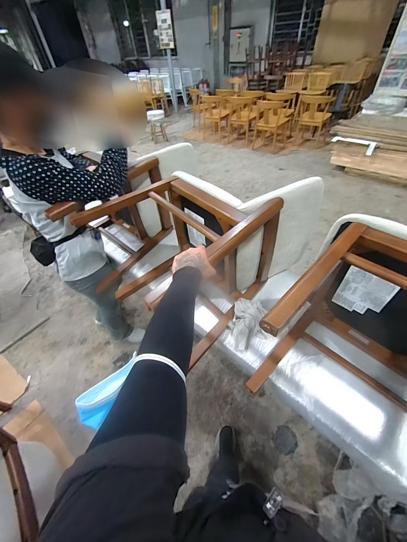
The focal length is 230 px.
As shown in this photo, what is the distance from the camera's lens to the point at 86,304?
5.963 ft

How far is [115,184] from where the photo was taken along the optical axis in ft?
2.863

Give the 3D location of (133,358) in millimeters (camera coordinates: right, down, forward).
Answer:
(-94, 119, 307)

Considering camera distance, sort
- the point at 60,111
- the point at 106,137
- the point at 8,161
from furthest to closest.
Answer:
the point at 106,137, the point at 60,111, the point at 8,161

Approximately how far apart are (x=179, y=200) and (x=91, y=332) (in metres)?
1.349

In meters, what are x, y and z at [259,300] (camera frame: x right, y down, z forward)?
(0.233, 0.123, 0.953)

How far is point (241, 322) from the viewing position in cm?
90.2

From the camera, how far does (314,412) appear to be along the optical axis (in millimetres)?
708

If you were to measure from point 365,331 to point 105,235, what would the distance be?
1.377 meters

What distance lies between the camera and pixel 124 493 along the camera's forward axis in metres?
0.167

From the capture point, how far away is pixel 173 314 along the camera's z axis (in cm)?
39.8

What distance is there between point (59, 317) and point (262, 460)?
1.750m

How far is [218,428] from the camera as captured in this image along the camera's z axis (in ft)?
4.141

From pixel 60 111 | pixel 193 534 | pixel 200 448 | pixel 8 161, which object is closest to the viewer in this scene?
pixel 193 534

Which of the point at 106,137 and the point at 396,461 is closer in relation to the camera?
the point at 396,461

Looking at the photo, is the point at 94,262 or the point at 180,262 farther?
the point at 94,262

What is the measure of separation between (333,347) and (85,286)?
112.9 cm

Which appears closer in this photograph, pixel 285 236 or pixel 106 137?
pixel 285 236

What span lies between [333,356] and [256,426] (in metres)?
0.735

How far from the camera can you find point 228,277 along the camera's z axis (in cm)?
91.0

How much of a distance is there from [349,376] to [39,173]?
48.00 inches

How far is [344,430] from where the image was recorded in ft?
2.214

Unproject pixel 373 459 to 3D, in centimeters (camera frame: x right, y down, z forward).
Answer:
(47.4, 52.7, 63.3)
